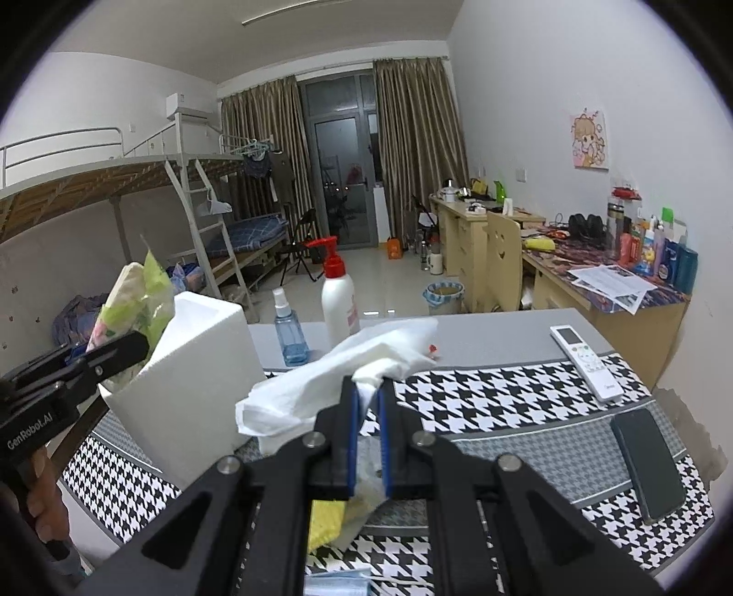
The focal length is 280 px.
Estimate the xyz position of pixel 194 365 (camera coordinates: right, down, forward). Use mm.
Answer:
(-168, 52, 234)

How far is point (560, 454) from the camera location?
0.752 ft

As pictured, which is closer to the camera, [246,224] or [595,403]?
[595,403]

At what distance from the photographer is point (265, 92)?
9.494 ft

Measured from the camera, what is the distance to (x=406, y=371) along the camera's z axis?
120 millimetres

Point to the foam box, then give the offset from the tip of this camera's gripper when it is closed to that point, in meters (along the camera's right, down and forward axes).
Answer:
[202, 357], offset (-0.164, 0.008, 0.112)

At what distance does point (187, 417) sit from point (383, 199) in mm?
3807

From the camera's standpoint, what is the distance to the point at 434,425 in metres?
0.312

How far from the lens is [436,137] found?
3113 millimetres

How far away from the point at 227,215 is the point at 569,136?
13.309 ft

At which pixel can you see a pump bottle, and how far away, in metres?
(338,297), 0.361 metres

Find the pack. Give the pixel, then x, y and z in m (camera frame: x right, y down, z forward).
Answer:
[132,297], at (-0.137, -0.009, 0.122)

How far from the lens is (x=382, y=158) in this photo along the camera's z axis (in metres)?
3.311

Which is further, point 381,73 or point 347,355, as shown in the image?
point 381,73

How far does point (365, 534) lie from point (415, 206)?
10.798 ft

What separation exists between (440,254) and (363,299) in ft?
3.157

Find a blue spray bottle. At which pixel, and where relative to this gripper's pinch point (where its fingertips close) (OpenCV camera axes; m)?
(288, 330), offset (-0.123, -0.009, 0.299)

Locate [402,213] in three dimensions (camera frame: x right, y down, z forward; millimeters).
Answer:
(473, -1317, 3567)

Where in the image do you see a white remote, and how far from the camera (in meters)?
[586, 362], 0.324 meters

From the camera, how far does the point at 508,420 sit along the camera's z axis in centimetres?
29.5

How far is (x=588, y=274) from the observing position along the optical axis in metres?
0.649

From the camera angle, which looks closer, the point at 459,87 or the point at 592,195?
the point at 592,195

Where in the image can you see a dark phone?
[650, 463]
